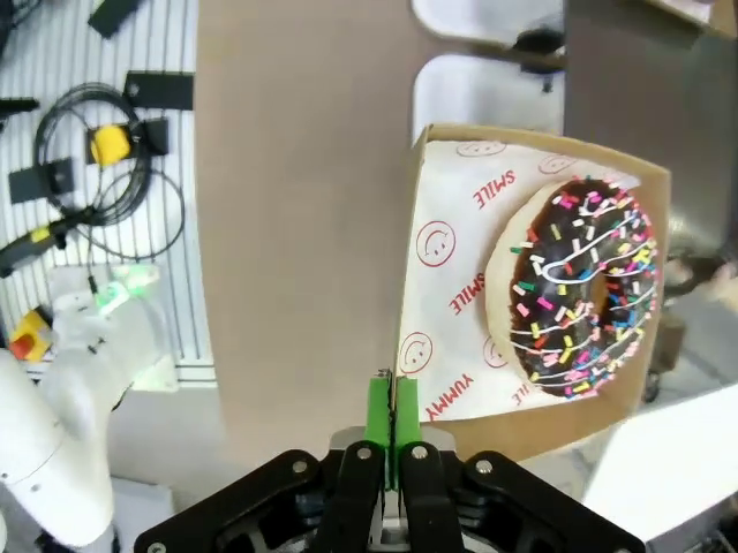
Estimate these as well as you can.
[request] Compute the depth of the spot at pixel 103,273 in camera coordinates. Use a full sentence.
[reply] The distance from the camera to the spot at pixel 103,273 comes out to 59.8cm.
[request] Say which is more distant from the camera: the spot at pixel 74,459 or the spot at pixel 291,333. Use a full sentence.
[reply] Ranking the spot at pixel 74,459 and the spot at pixel 291,333 by depth, the farther comes out as the spot at pixel 291,333.
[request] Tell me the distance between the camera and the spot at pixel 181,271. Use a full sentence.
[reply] The range from the camera to the spot at pixel 181,271 is 63.1cm.
